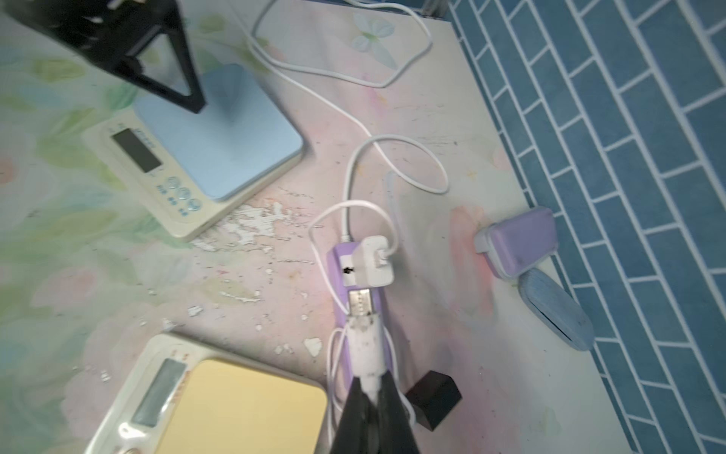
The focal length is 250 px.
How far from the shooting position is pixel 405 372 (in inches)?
12.84

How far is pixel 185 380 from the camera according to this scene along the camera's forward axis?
229 millimetres

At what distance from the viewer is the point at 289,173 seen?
0.339m

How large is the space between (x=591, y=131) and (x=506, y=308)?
288mm

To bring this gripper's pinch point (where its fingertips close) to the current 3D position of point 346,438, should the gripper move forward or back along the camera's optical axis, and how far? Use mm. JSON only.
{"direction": "back", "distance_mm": 30}

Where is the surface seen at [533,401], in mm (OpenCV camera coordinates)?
(254, 236, 388)

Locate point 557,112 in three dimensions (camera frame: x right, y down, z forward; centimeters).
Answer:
(31.9, -19.2, 42.6)

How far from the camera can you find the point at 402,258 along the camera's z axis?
36.9 cm

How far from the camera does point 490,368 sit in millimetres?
376

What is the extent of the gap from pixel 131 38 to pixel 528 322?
0.560 m

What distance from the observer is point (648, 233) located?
36.7 centimetres

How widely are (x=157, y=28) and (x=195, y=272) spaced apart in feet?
0.652

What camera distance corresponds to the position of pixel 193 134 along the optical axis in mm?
272

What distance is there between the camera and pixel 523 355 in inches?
15.93

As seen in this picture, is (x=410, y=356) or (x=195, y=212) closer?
(x=195, y=212)

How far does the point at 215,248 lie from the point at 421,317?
0.271 meters

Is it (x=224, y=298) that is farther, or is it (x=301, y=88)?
(x=301, y=88)

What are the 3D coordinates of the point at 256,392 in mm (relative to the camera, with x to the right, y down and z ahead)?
(-103, 137, 237)

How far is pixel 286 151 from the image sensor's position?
30.8 cm

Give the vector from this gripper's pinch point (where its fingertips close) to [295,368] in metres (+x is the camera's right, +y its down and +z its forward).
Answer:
(-0.079, 0.087, 0.187)

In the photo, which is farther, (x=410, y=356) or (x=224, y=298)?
(x=410, y=356)

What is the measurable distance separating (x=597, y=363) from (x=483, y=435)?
0.922 ft

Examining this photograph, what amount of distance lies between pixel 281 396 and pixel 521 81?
584mm

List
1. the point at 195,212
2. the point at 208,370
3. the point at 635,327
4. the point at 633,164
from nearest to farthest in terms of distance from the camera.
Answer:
the point at 208,370, the point at 195,212, the point at 633,164, the point at 635,327

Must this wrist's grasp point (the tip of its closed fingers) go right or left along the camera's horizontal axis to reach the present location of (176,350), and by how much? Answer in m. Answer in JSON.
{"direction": "left", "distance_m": 0.175}

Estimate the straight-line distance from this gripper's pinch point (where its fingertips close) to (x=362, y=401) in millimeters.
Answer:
19

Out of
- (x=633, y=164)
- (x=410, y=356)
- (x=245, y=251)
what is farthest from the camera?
(x=633, y=164)
